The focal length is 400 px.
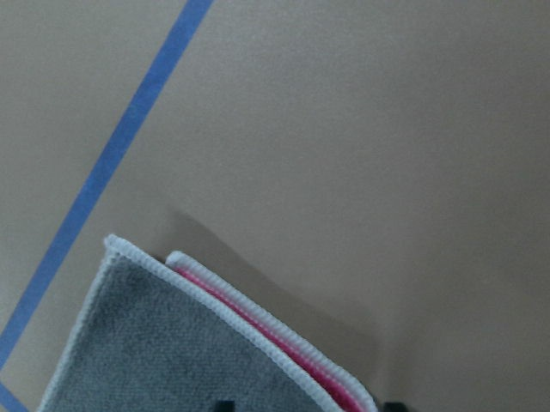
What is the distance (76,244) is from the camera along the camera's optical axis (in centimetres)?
18.9

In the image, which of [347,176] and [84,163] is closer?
[347,176]

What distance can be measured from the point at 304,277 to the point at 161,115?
0.092 m

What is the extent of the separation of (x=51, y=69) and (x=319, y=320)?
16.7 cm

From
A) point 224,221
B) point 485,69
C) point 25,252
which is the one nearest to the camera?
point 485,69

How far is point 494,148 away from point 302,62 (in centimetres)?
7.7

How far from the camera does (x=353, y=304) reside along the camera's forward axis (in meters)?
0.156

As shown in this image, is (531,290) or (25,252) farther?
(25,252)

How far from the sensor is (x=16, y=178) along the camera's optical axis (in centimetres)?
19.6

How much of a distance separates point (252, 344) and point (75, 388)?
9.6 cm

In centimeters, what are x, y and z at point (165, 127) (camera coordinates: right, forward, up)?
(-4.8, 17.2, 3.3)

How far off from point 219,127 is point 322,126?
4.3 cm

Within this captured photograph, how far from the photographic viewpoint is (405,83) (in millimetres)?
145

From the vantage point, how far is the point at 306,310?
6.36 inches

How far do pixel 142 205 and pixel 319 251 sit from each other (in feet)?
0.268

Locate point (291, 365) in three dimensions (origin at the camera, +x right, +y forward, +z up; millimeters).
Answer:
(7, 159, -65)

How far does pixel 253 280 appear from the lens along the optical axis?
6.56 inches

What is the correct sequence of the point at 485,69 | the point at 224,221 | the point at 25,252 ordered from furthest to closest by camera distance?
the point at 25,252
the point at 224,221
the point at 485,69

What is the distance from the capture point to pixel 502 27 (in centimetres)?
13.5

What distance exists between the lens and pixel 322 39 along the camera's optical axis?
151mm

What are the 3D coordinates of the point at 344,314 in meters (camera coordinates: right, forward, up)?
(0.027, 0.158, -0.044)

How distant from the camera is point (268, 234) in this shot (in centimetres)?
16.3
